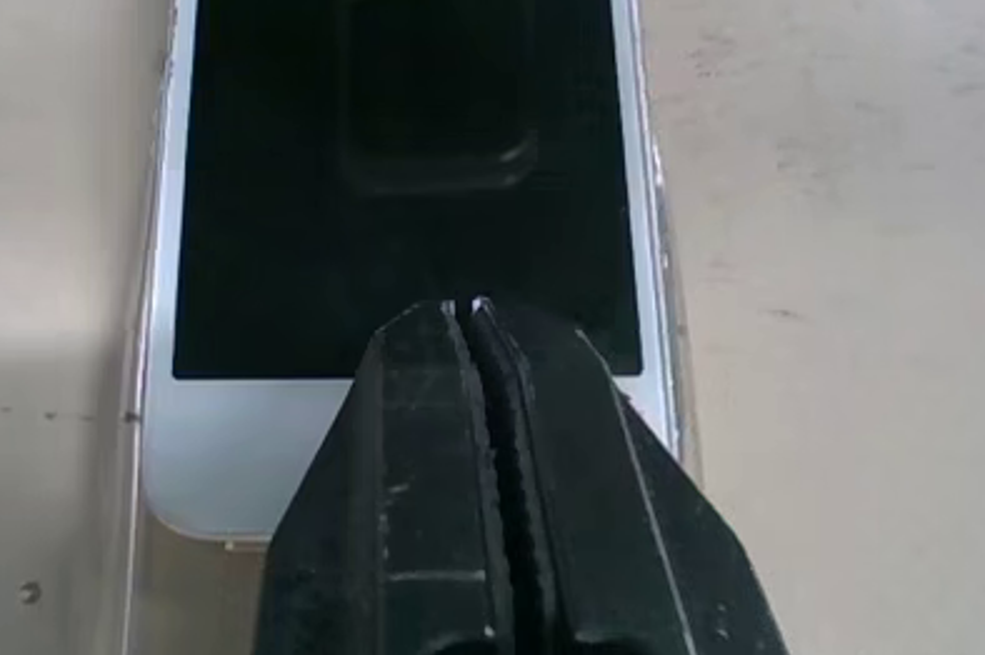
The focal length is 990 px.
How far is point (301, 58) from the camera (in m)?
0.114
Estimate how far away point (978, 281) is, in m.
0.109
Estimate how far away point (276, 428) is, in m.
0.098
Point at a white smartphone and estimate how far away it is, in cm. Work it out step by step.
Location: (406, 121)
Edges: (161, 121), (641, 80)
Span in pixels = √((641 - 161)² + (121 - 80)²) = 482 px
True span ≈ 5.5 cm
Depth = focal length · true span / span in pixels = 990 · 5.5 / 482 = 11.3 cm
